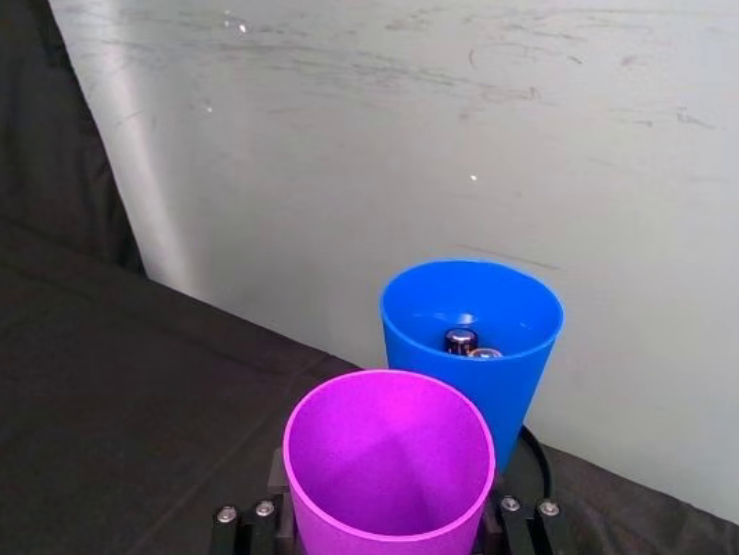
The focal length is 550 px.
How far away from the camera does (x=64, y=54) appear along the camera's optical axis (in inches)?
29.30

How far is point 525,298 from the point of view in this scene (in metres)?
0.213

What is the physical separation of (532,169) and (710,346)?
26.4cm

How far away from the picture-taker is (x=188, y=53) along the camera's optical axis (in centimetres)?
74.5

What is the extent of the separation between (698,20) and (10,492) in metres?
0.613

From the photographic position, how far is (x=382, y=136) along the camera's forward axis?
25.77 inches

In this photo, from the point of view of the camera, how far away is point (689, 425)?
2.115 ft

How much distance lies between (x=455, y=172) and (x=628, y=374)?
1.026 ft

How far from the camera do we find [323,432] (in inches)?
5.90

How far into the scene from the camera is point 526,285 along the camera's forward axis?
212 mm

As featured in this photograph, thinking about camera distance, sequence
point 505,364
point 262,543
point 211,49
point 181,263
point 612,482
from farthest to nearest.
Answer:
1. point 181,263
2. point 211,49
3. point 612,482
4. point 505,364
5. point 262,543

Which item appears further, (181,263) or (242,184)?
(181,263)

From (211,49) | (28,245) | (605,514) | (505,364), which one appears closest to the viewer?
(505,364)

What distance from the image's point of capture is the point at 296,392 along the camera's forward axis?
39.9 centimetres

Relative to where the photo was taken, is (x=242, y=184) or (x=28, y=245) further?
(x=242, y=184)

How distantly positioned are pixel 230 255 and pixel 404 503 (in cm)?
81.3

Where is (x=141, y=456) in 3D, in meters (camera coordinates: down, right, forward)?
(0.119, -0.152, 0.354)

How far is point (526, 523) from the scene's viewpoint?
13.7cm

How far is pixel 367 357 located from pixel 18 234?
0.522 metres

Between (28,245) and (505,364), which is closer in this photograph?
(505,364)

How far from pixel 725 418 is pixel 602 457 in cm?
17.1

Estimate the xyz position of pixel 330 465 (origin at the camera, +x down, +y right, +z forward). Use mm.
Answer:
(54, -11, 155)

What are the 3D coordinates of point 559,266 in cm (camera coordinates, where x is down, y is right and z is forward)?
(-1.2, 21.3, 62.2)
